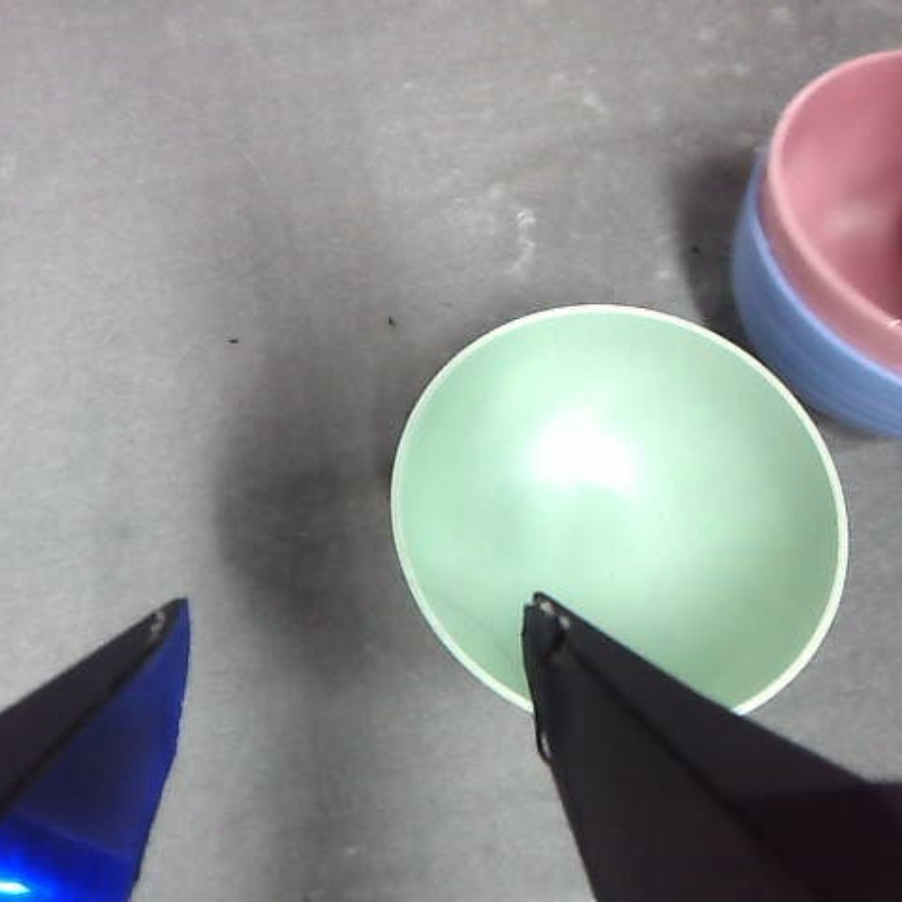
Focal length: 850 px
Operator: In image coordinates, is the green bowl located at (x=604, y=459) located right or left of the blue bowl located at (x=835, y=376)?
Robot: Left
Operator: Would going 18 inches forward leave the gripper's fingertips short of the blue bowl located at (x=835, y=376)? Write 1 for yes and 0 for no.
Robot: 0
